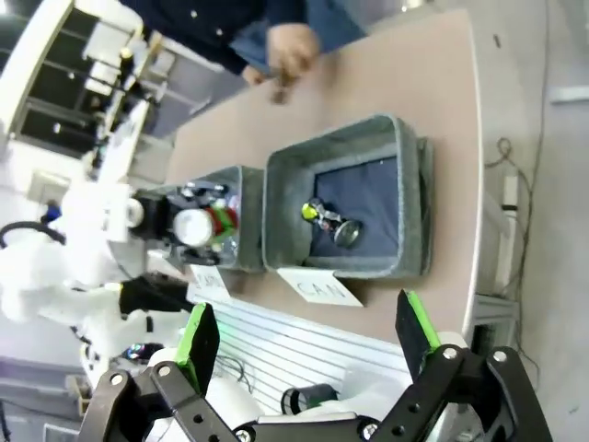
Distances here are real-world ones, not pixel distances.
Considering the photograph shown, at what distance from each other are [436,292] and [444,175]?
178mm

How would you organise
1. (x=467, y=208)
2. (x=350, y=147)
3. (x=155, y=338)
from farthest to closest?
(x=155, y=338) → (x=350, y=147) → (x=467, y=208)

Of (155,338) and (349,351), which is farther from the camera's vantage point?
(155,338)

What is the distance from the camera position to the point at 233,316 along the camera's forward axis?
2.959 ft

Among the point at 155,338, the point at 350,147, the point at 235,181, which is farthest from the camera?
the point at 155,338

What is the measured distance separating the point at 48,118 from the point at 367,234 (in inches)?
188.88

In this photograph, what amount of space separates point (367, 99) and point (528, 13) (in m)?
1.251

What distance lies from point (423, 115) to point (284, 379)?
627 millimetres

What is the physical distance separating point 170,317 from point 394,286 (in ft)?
2.860

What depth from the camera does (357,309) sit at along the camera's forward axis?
1.732 feet

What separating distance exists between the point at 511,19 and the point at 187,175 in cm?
160.4

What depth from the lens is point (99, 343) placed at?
0.941 meters

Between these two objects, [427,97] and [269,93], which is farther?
[269,93]

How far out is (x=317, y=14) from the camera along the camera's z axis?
0.831m

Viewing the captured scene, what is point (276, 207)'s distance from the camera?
2.081 ft

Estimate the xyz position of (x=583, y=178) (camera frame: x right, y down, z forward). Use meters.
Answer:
(0.996, -0.173, 0.859)

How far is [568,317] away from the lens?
824 mm

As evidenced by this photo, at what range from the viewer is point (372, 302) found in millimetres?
511

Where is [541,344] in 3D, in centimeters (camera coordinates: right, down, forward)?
(82.1, 39.7, 87.0)

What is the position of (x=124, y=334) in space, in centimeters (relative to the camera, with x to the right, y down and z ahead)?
(-59.3, 36.4, 99.0)

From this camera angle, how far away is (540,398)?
814mm

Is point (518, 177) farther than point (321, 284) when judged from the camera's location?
Yes

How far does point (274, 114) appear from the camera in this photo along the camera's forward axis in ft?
2.754
